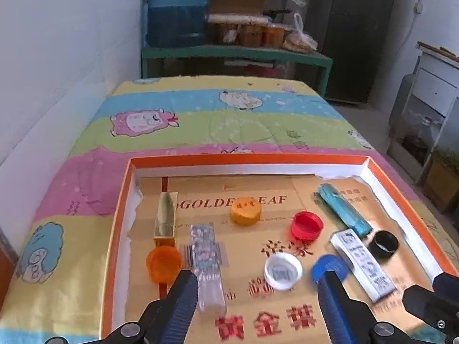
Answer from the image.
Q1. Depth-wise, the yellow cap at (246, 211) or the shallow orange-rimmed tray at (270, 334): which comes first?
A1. The shallow orange-rimmed tray.

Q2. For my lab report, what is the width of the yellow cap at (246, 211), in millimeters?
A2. Around 29 millimeters.

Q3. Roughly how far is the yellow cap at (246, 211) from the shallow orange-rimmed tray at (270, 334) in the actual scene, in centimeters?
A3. Around 12.0 centimeters.

